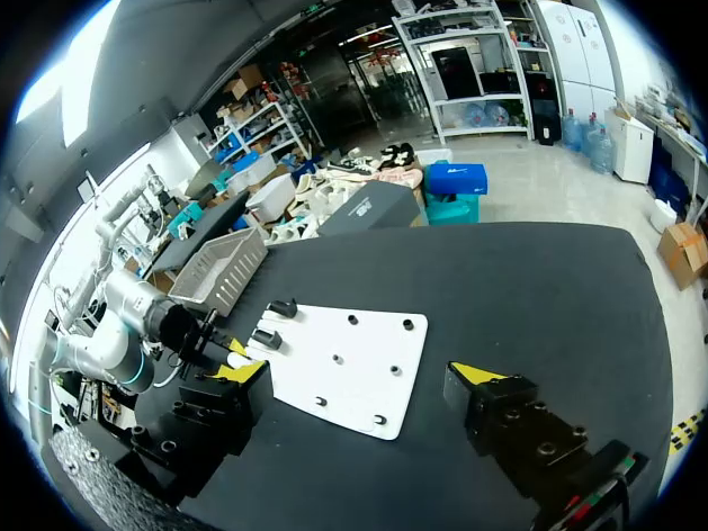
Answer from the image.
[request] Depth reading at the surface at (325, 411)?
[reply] roughly 248 millimeters
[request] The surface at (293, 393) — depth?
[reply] roughly 282 millimeters
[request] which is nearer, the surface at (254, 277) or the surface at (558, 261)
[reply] the surface at (558, 261)
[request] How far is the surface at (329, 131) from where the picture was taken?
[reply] roughly 3670 millimeters
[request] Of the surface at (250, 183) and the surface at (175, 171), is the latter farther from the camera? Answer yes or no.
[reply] yes
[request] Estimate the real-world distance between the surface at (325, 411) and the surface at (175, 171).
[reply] roughly 5230 millimeters
